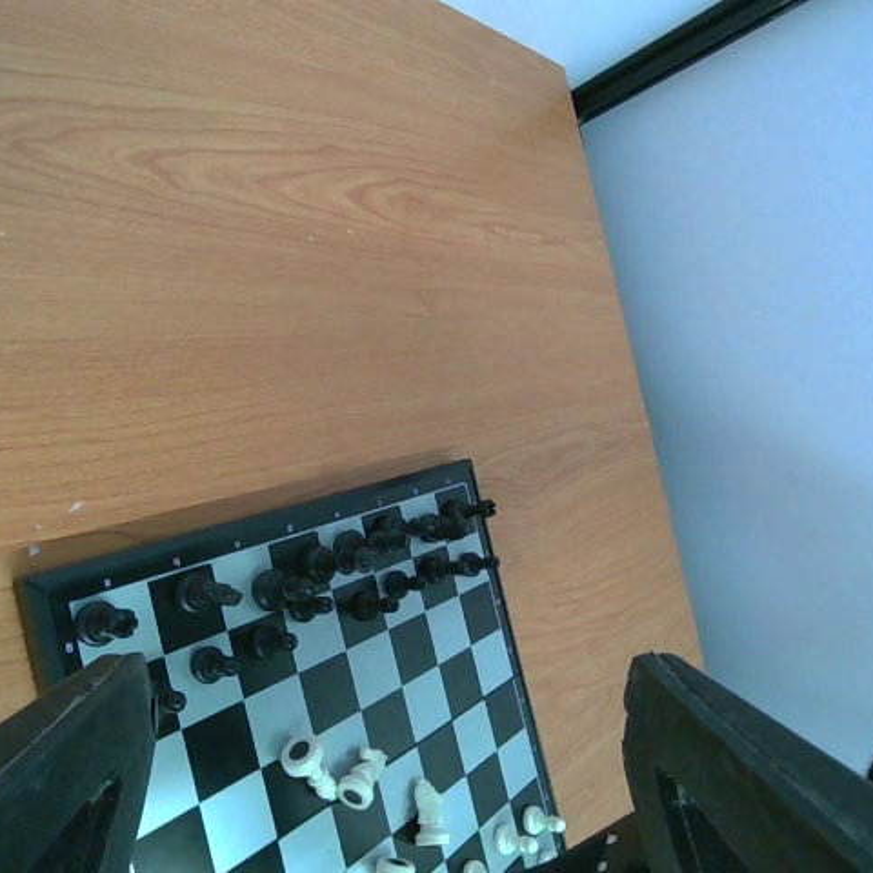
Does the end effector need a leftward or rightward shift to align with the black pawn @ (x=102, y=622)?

left

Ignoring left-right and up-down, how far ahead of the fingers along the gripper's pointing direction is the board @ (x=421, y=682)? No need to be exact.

23cm

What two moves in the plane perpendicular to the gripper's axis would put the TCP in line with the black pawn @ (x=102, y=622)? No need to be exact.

left 11cm / down 11cm

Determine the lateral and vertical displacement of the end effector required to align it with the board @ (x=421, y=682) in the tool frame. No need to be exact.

right 2cm / down 22cm

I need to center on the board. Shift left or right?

right

